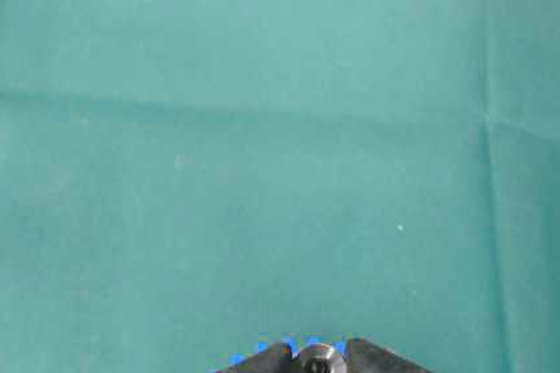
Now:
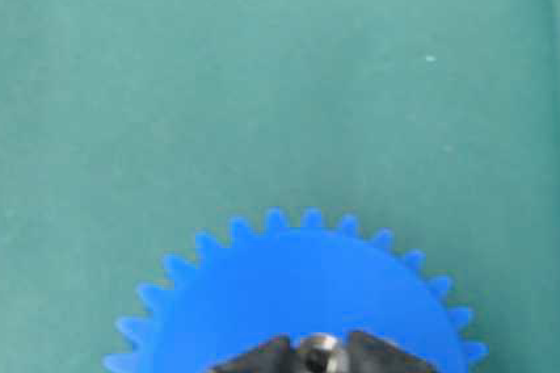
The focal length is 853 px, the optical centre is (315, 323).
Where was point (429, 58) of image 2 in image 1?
[399, 227]
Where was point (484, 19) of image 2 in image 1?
[441, 198]
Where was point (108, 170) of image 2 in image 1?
[165, 309]
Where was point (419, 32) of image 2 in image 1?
[392, 207]
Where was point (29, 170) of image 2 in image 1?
[108, 309]
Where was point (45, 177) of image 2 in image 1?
[119, 314]
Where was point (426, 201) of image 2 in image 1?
[396, 332]
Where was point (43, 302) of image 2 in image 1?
out of view
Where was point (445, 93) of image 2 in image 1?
[411, 253]
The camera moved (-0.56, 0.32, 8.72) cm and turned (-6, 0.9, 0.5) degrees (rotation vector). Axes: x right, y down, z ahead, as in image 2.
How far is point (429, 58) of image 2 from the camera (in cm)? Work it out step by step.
Same point in image 1: (399, 227)
Lens distortion: small
Corrected for the turn = (399, 227) rotated by (6, -0.9, -0.5) degrees = (386, 135)
Disparity in y = 135 - 58 = 77 px
Pixels from centre = 135 - 323 = -188 px
Depth = (focal length * move down - pixels from centre * move ahead) / disparity = (853 * 0.32 - (-188) * 8.72) / 77 = (272.96 - (-1639.36)) / 77 = 1912.32 / 77 = 24.8 cm
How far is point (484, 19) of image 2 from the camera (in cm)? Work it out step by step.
Same point in image 1: (441, 198)
Lens distortion: small
Corrected for the turn = (441, 198) rotated by (6, -0.9, -0.5) degrees = (428, 104)
Disparity in y = 104 - 19 = 85 px
Pixels from centre = 104 - 323 = -219 px
Depth = (focal length * move down - pixels from centre * move ahead) / disparity = (853 * 0.32 - (-219) * 8.72) / 85 = (272.96 - (-1909.68)) / 85 = 2182.64 / 85 = 25.7 cm
